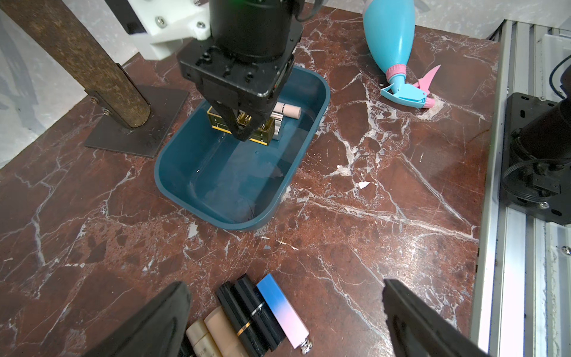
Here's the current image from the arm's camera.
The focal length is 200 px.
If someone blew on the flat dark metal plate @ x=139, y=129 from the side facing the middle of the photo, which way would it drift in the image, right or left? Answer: left
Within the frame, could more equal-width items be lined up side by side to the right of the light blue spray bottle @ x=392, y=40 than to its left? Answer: no
